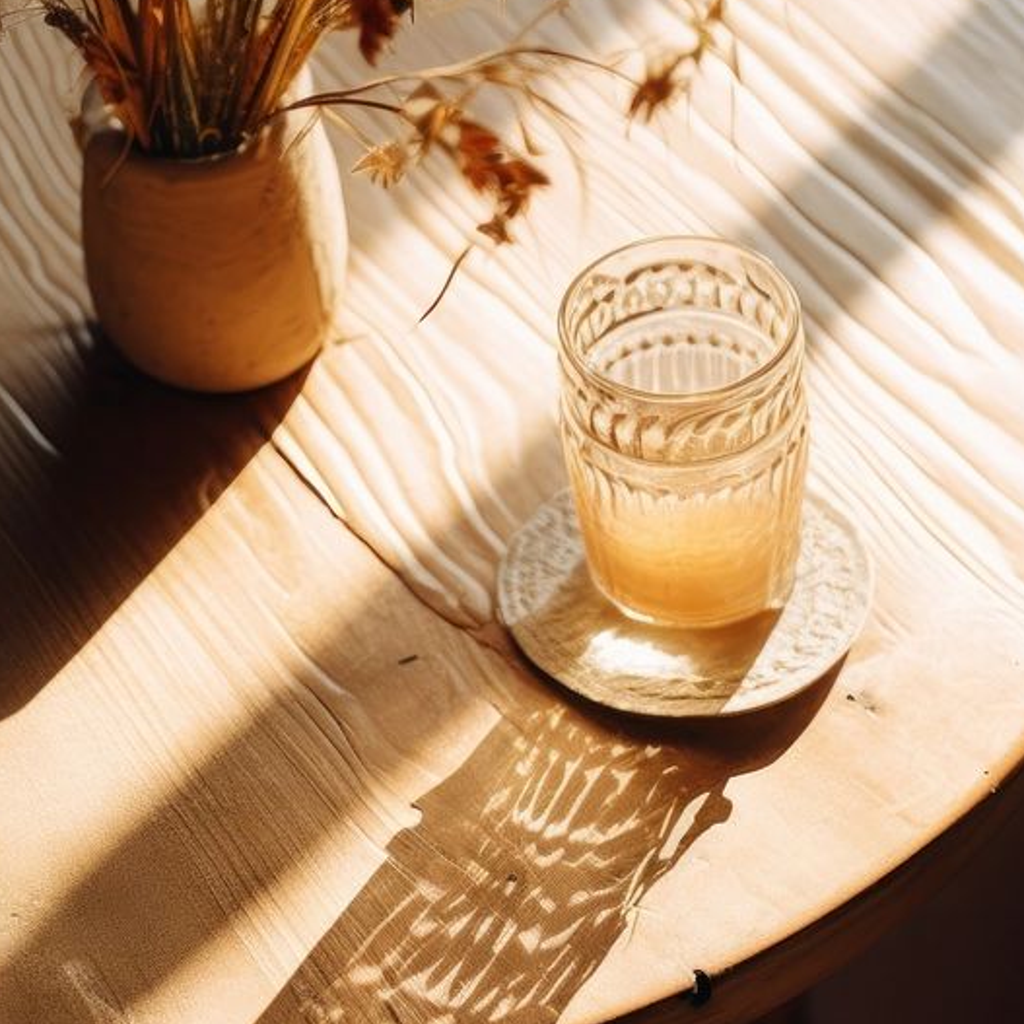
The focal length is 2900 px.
The distance from the woven coaster located at 675,653 to the ribbed glass tumbler located at 686,430 is 3.9 in.
The distance from the spot at 189,916 to the spot at 626,920 is 5.3 in.
The distance from the spot at 276,832 to the spot at 463,768 is 2.5 in.
From the viewpoint of this photo, the ribbed glass tumbler is 35.1 in away.
The depth at the woven coaster is 37.7 in.
The distance between the lens and the spot at 626,920 is 34.8 in.
The distance from the camera to the spot at 463,768 is 36.6 in.
